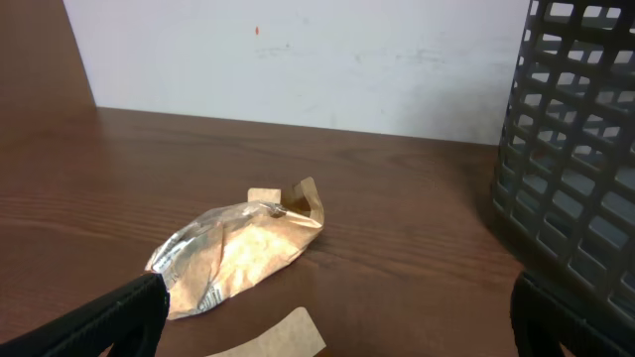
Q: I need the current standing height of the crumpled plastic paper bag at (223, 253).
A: It's 7.1cm tall.
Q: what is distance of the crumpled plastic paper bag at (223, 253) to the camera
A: Roughly 29.3cm.
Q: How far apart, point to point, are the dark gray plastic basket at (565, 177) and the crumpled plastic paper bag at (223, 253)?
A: Somewhere around 31.5cm.
